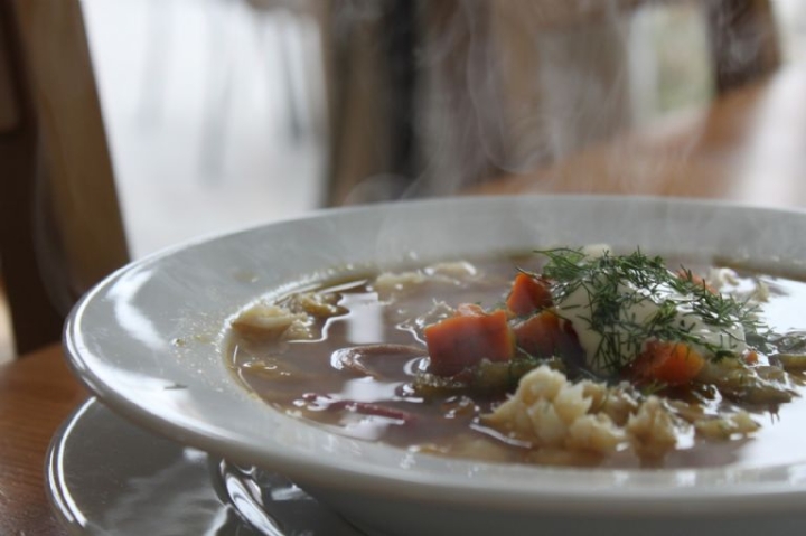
The object referred to as the white sauce dollop is roughly 43 mm long.
The actual length of the dill garnish @ (644, 304) is close to 51 mm.
The direct distance between the diced carrot @ (468, 340) and the white sauce dollop @ (644, 319) works out to 40 mm.
